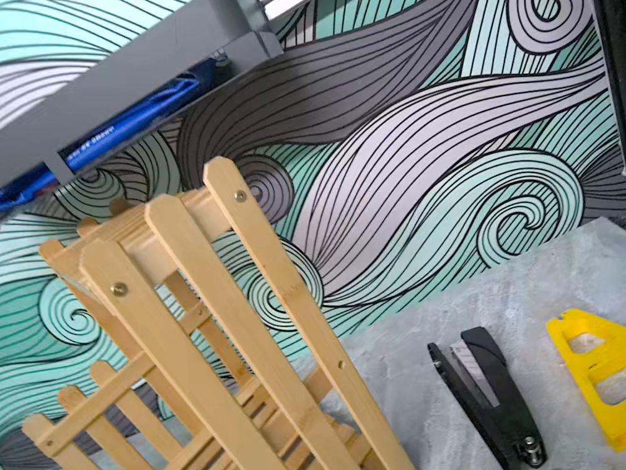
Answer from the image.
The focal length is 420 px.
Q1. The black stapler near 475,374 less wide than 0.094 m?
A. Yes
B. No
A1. A

